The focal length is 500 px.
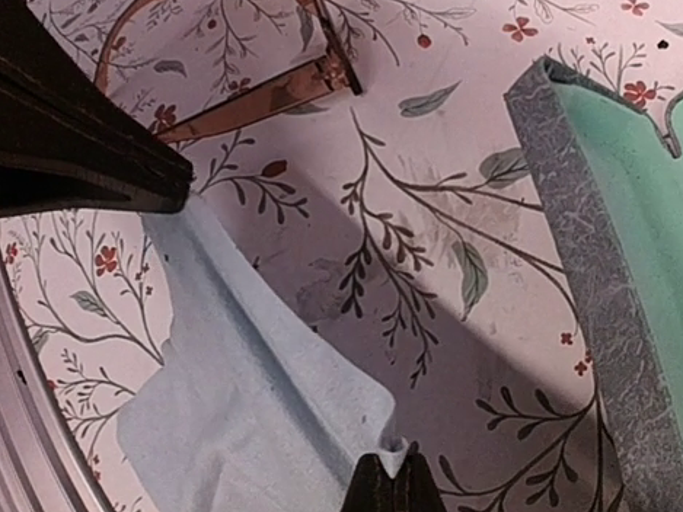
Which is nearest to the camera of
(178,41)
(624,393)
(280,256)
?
(624,393)

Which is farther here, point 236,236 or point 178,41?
point 178,41

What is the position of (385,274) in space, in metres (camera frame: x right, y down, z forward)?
(0.015, 0.006, 0.171)

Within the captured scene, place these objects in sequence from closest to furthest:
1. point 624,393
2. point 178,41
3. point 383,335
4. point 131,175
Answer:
point 624,393 < point 131,175 < point 383,335 < point 178,41

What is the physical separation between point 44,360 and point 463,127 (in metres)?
0.224

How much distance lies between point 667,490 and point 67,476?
0.753 ft

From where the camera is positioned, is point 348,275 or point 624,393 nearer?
point 624,393

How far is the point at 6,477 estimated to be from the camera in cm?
20.5

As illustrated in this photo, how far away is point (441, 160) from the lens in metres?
0.177

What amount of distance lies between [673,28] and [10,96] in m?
0.233

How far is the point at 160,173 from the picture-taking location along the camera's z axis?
129 mm

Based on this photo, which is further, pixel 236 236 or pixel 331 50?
pixel 236 236

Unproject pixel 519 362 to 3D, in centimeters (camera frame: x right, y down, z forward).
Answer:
(5.5, 3.4, 14.6)

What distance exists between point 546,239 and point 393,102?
0.272 ft

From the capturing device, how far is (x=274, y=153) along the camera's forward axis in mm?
205

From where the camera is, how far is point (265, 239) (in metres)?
0.193

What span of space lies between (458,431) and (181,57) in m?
0.233

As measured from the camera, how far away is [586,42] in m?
0.171

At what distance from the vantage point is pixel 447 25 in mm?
197

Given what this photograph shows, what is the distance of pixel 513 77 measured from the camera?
17.8 centimetres

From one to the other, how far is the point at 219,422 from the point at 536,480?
104 mm

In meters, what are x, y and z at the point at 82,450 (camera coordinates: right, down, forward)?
(-0.117, 0.088, 0.193)

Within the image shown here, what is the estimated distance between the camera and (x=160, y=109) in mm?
243
